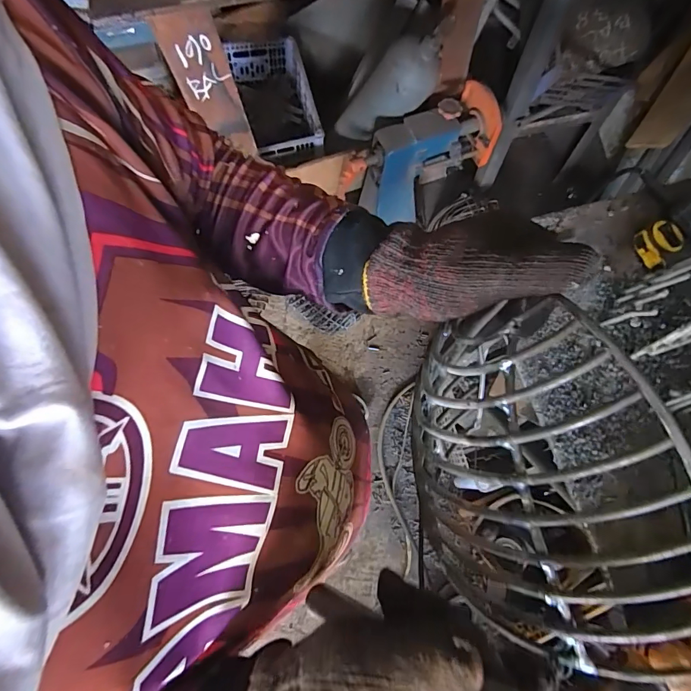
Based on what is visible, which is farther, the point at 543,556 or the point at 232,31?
the point at 232,31

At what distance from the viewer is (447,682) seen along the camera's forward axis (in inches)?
7.31

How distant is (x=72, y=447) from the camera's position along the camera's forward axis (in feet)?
0.46

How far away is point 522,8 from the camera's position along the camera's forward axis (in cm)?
127.2

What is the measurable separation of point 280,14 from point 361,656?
1.85 meters

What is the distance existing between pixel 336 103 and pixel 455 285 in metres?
1.79

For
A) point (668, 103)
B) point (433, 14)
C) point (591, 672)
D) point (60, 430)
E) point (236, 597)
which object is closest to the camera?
point (60, 430)

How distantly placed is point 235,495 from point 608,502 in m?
0.37

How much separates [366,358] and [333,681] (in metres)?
1.18

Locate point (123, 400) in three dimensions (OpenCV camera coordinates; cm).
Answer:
(-9.4, 2.3, 18.9)

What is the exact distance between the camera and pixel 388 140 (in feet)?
3.74

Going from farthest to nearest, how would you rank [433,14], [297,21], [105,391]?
[297,21] > [433,14] > [105,391]

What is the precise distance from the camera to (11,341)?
0.14m

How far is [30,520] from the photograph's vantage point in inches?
5.54

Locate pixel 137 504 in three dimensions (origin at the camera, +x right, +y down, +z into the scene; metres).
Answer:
(-0.095, 0.073, 0.203)

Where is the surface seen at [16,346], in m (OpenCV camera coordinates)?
(-0.100, 0.000, 0.138)

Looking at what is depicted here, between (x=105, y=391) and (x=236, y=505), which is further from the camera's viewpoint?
(x=236, y=505)

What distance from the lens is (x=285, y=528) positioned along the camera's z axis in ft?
0.93

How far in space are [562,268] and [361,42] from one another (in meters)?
1.69

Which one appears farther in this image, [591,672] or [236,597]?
[236,597]

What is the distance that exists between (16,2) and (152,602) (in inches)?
10.22

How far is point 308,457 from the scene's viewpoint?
297mm

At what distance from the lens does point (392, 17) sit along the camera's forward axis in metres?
1.14
